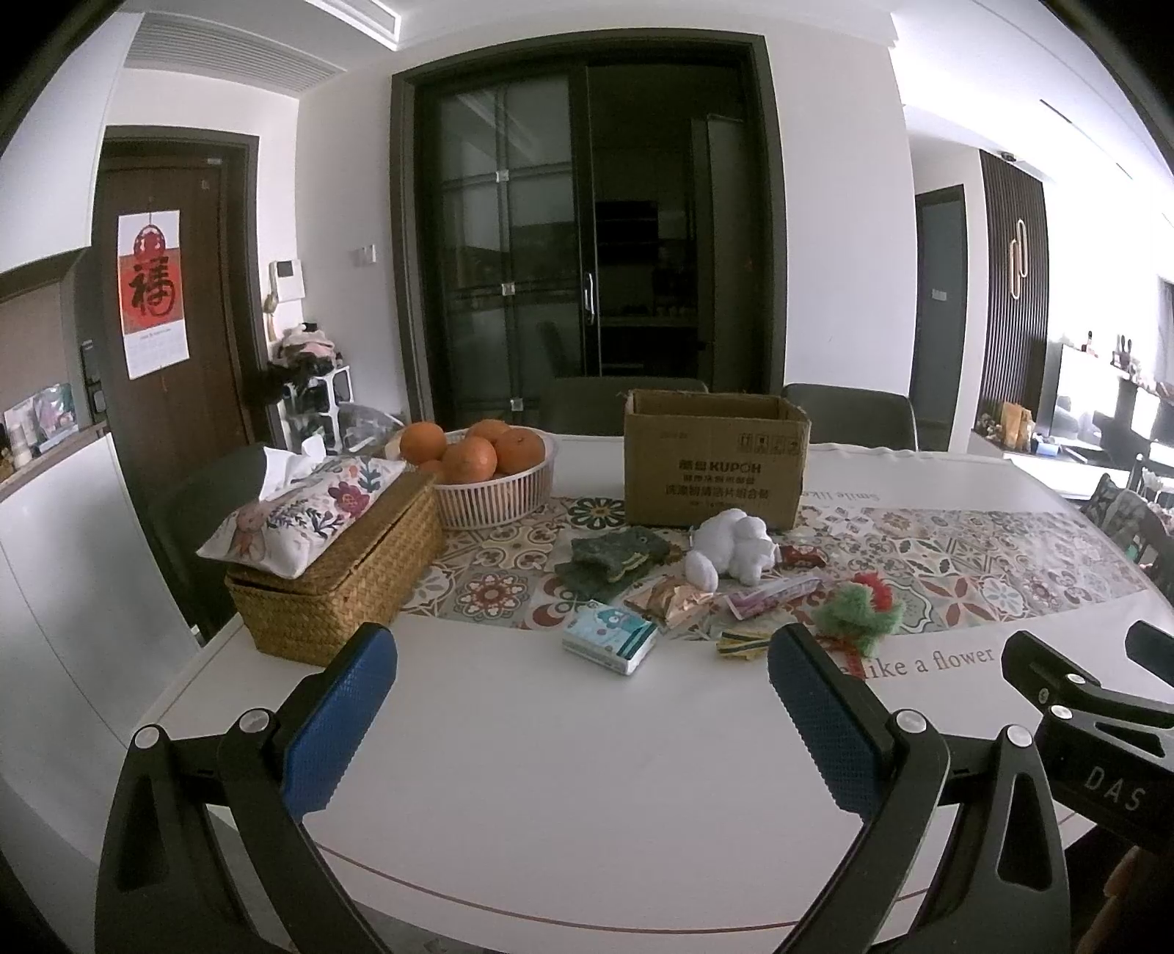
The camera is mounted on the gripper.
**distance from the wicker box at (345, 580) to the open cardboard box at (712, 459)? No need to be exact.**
17 inches

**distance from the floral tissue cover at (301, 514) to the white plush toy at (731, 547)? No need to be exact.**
17 inches

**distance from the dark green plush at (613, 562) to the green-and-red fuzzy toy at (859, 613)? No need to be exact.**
10 inches

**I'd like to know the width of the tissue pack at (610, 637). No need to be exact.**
3 inches

